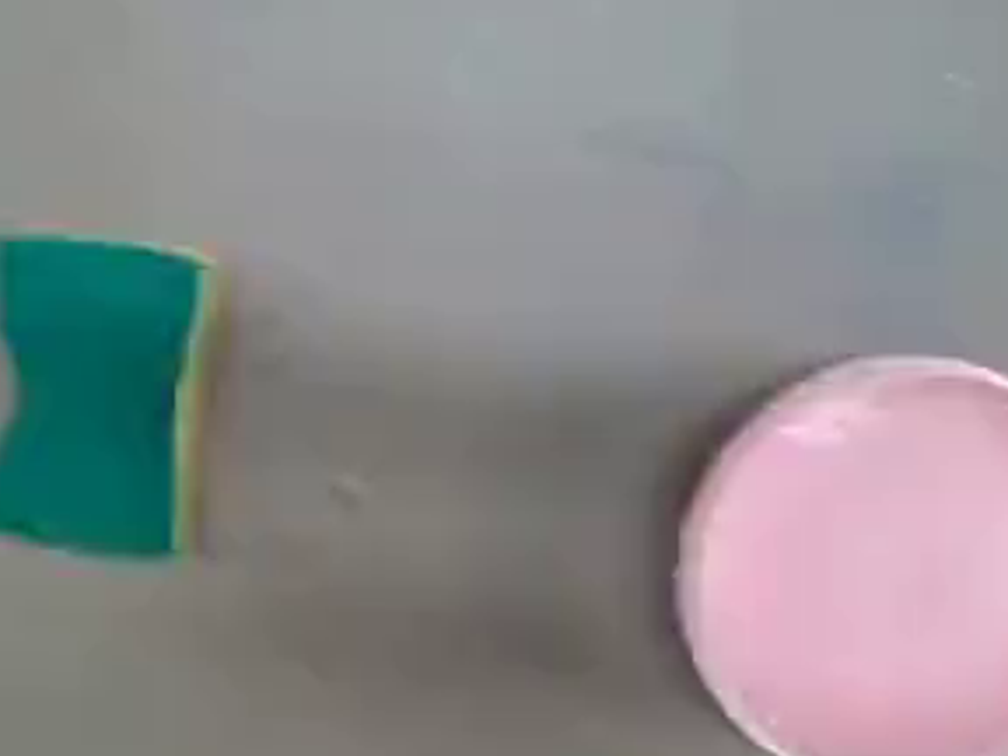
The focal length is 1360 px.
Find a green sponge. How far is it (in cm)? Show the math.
Position in the image: (103, 320)
Edges: (81, 548), (109, 242)
Apparent size = √((109 − 81)² + (548 − 242)²) = 307 px
Real size ≈ 10.6 cm
Depth = focal length × real size / apparent size = 1360 × 10.6 / 307 = 47.0 cm
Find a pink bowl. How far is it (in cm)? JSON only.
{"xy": [911, 582], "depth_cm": 44.4}
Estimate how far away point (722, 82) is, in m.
0.435
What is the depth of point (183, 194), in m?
0.451
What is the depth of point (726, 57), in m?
0.434
